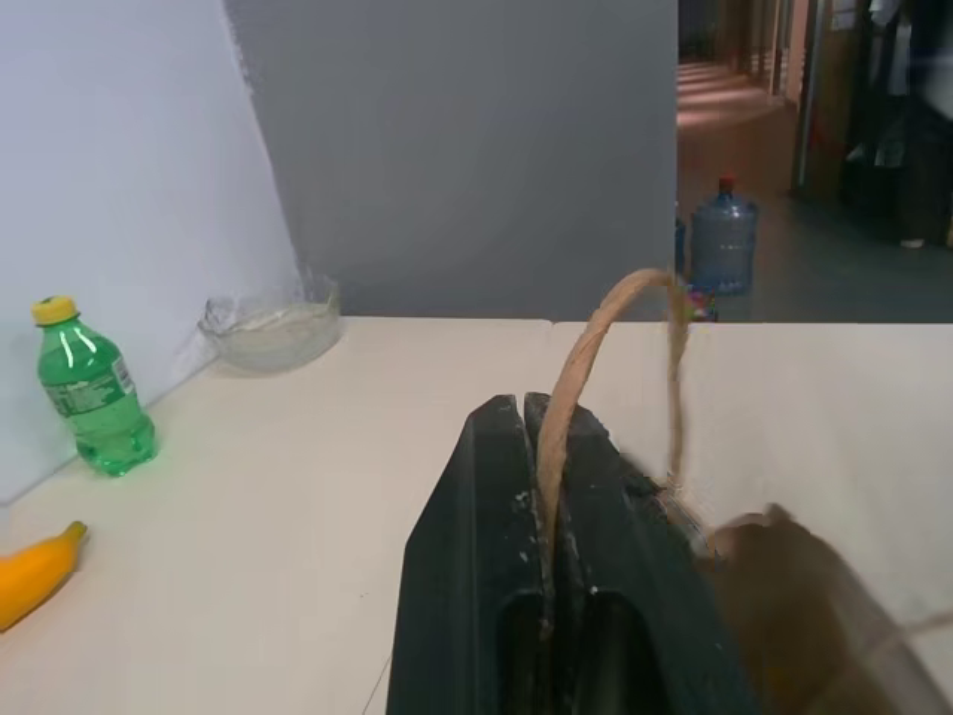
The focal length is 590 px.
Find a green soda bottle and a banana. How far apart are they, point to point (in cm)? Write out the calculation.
Green soda bottle: at (91, 393), depth ≈ 49.2 cm
Banana: at (32, 574), depth ≈ 39.0 cm
Offset in the image plane ≈ 11.8 cm
Depth offset = 49.2 − 39.0 = 10.2 cm
Distance = √(offset in the image plane² + depth offset²) = √(11.8² + 10.2²) = 15.6 cm
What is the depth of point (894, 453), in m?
0.415
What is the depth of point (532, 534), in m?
0.061
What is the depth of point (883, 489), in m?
0.385
